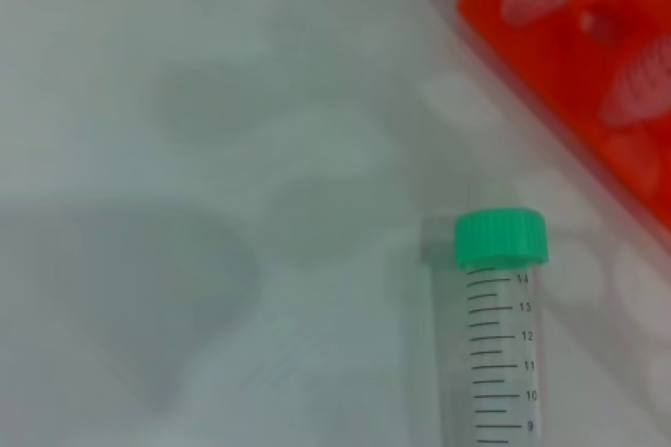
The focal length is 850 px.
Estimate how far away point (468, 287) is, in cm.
20.0
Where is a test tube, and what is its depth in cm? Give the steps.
Position in the image: (489, 331)
Opposite edges: (441, 376), (543, 375)
Span in the image = √((543 - 441)² + (376 - 375)²) = 102 px
True span ≈ 2.3 cm
Depth = focal length × true span / span in the image = 850 × 2.3 / 102 = 19.2 cm
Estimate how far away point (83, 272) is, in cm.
18.2
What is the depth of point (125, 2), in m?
0.201
